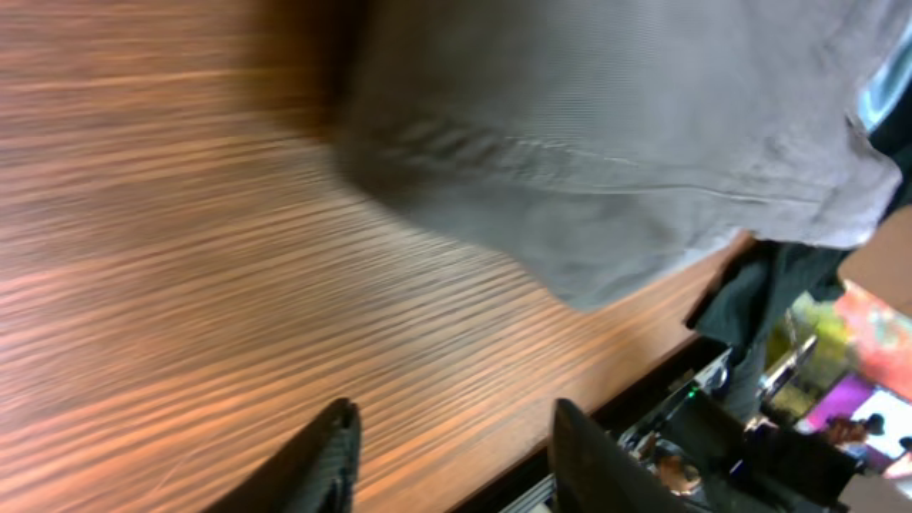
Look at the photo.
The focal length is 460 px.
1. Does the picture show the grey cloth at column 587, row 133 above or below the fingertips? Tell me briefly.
The grey cloth at column 587, row 133 appears above the fingertips in the picture.
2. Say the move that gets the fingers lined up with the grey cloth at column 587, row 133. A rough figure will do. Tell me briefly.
1 in to the right and 2 in up, roughly.
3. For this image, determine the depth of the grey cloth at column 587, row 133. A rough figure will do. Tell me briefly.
Looks like 4 in.
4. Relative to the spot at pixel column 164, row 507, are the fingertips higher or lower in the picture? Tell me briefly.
The fingertips are higher in the picture.
